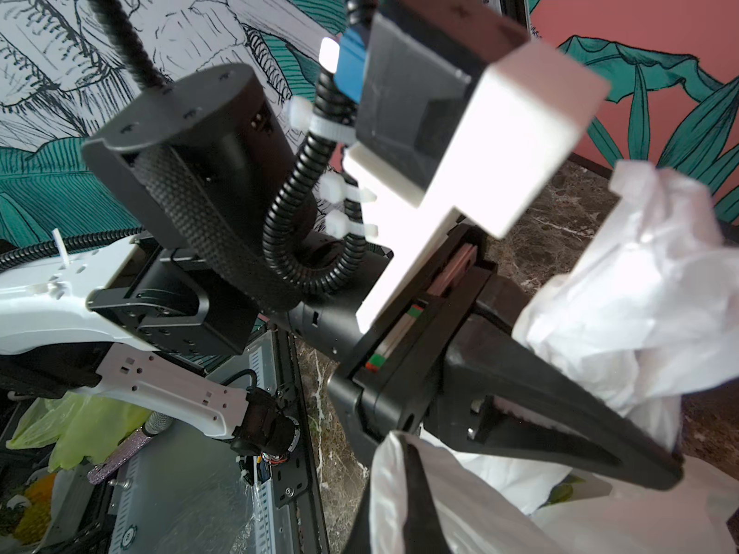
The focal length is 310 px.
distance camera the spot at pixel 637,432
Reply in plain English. In this image, the depth of the spot at pixel 637,432 is roughly 3.2 inches.
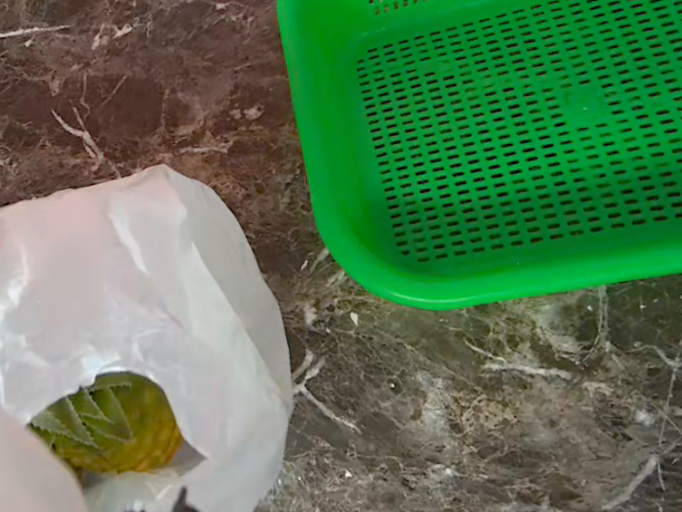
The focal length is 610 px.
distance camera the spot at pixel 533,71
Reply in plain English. In this image, the depth of the spot at pixel 533,71 is roughly 19.8 inches.
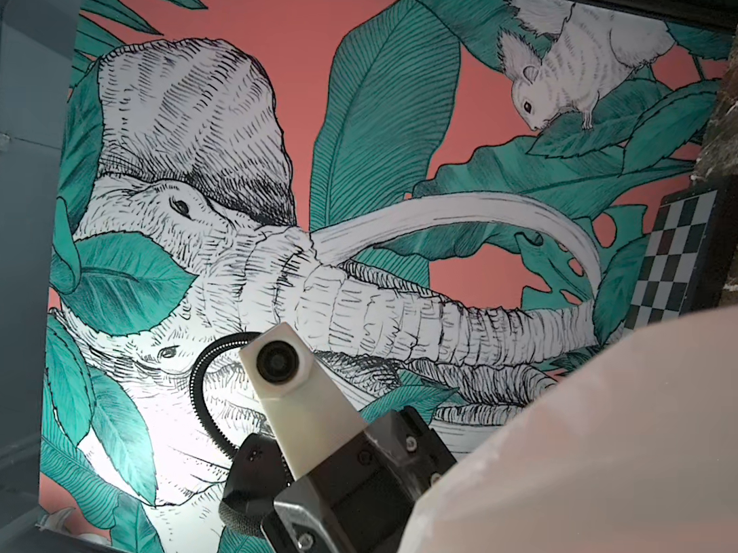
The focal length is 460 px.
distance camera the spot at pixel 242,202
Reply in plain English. In this image, the depth of the spot at pixel 242,202 is roughly 29.2 inches.
